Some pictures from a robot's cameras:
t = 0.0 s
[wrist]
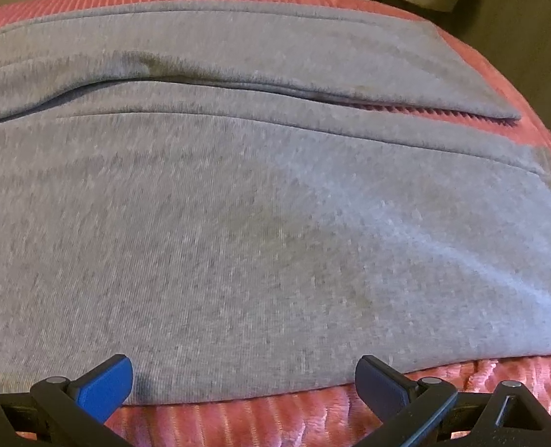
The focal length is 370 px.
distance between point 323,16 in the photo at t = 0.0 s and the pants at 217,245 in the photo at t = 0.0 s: 0.42 m.
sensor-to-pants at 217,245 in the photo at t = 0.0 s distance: 0.23 m.
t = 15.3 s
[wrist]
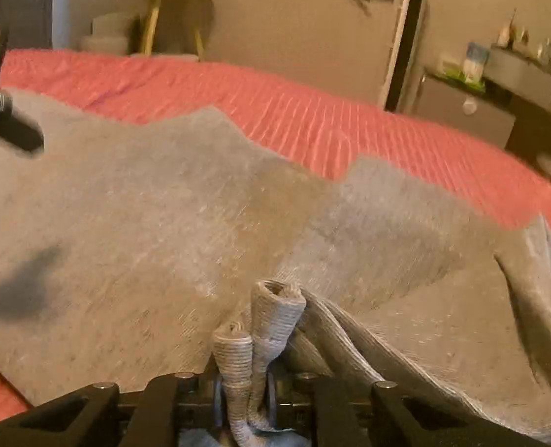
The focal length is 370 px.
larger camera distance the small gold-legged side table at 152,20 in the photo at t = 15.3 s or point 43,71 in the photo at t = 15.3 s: The small gold-legged side table at 152,20 in the photo at t = 15.3 s.
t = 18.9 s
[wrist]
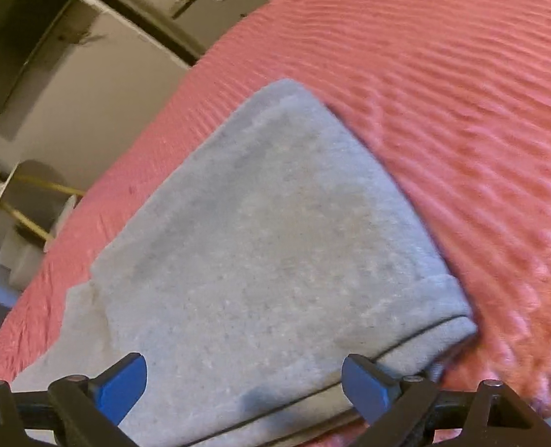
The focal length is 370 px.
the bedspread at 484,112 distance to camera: 0.22 m.
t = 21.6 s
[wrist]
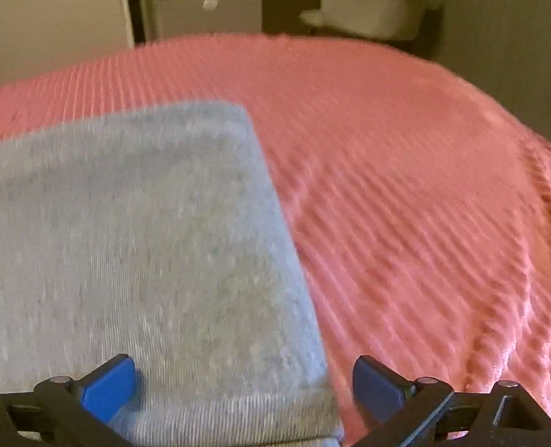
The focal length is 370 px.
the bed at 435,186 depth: 0.31 m.
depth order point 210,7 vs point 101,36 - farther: Point 101,36.
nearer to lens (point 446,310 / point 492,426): Point 492,426.
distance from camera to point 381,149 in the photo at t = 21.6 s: 0.35 m.
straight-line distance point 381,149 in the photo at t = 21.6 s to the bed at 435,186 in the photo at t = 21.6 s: 0.07 m.
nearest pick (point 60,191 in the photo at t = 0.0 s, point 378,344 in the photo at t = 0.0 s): Point 378,344 in the photo at t = 0.0 s.
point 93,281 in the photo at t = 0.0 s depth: 0.20 m.
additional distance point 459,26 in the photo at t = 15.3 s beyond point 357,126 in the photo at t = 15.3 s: 0.99 m.
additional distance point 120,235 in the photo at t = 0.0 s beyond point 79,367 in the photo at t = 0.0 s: 0.05 m.
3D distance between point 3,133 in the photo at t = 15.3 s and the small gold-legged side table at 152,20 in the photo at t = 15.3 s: 2.05 m.
